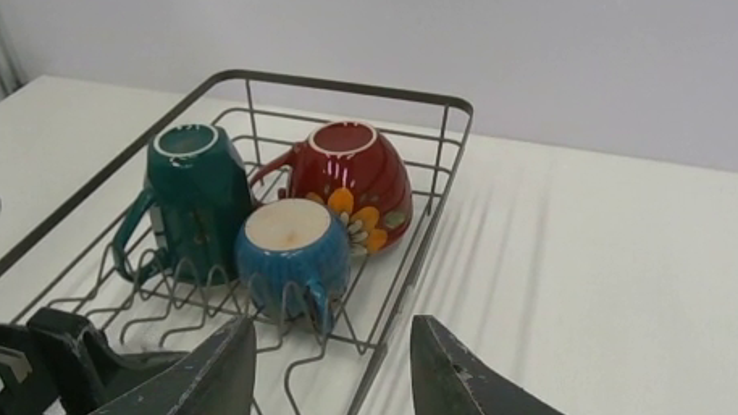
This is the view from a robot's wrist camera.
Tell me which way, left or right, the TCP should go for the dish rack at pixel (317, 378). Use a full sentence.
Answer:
In this image, the dish rack at pixel (317, 378) sits on the gripper's left.
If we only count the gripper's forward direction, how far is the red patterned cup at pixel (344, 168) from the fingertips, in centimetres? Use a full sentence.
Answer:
Moving straight along its axis, the tool tip reaches the level of the red patterned cup at pixel (344, 168) after 28.1 cm.
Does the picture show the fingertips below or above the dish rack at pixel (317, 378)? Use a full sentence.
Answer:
In the picture, the fingertips are above the dish rack at pixel (317, 378).
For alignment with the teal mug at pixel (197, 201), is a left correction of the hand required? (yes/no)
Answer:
Yes.
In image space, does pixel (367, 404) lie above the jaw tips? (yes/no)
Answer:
No.
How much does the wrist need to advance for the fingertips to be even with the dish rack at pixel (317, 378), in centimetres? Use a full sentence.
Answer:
The axial distance from the jaws to the dish rack at pixel (317, 378) is 14.0 cm.
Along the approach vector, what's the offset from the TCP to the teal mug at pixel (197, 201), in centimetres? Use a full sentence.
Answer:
Ignoring sideways offset, the teal mug at pixel (197, 201) is ahead of the fingertips along the tool axis by 23.5 cm.
